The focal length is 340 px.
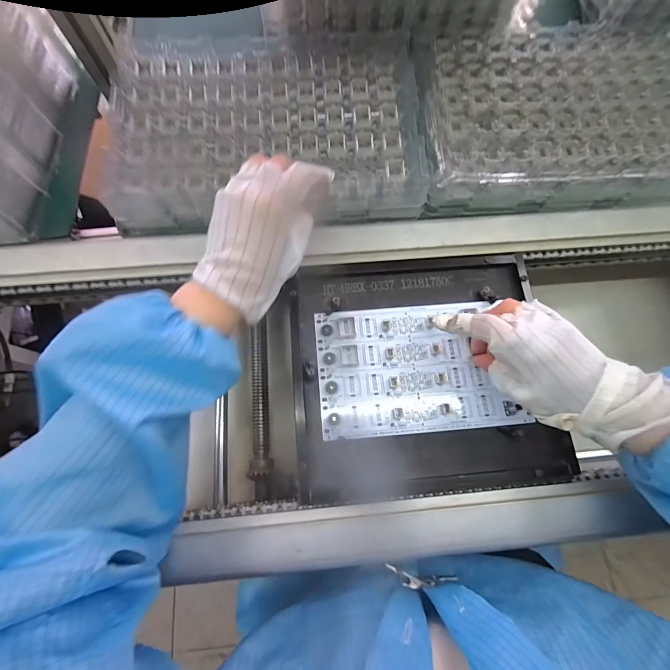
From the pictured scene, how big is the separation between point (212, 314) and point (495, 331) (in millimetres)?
227

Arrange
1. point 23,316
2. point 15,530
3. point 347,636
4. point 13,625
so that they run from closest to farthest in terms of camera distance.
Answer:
1. point 13,625
2. point 15,530
3. point 347,636
4. point 23,316

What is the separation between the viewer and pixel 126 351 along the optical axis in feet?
0.71

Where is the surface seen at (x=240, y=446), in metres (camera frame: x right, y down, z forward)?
(-0.119, 0.141, 0.424)

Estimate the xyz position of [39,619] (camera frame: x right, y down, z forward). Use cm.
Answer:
(-15.5, 14.9, 17.7)

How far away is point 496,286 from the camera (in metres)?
0.37

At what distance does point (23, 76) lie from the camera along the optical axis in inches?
14.79

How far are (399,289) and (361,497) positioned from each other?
0.21 m

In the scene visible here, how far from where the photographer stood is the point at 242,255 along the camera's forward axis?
9.88 inches

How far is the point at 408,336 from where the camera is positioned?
1.164 ft

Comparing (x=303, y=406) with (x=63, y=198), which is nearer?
(x=303, y=406)

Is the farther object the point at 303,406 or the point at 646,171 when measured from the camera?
the point at 646,171

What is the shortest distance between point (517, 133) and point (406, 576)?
1.520ft

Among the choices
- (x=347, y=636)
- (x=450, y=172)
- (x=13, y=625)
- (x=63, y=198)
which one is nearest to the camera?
(x=13, y=625)

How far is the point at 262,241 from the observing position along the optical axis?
0.827 feet

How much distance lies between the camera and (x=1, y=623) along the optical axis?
164 millimetres

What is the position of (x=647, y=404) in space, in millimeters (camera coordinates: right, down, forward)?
(225, 50, 243)

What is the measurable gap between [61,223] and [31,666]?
0.43 m

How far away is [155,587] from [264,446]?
162 mm

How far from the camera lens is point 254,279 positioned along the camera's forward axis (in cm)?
25.6

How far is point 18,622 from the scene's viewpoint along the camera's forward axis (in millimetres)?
168

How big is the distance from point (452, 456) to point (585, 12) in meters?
0.63

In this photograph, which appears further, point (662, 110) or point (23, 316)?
point (23, 316)
